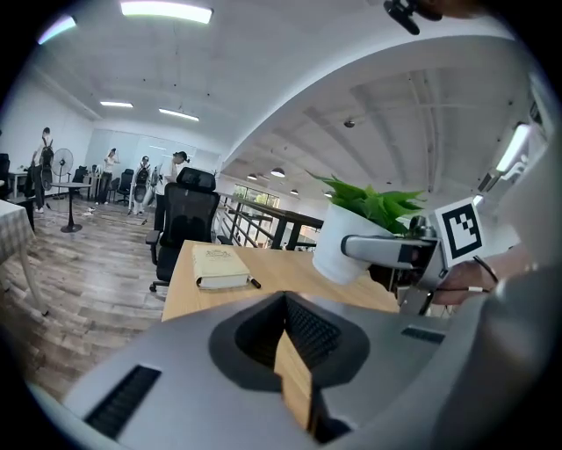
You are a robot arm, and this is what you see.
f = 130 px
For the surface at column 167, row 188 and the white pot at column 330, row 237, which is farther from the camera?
Looks like the surface at column 167, row 188.
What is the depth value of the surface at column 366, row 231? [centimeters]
It's 13.6cm away.
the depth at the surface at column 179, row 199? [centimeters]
Roughly 96.9cm.
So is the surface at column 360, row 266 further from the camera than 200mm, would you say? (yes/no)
No.
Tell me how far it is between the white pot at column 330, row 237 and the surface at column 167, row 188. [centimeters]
approx 128.3cm
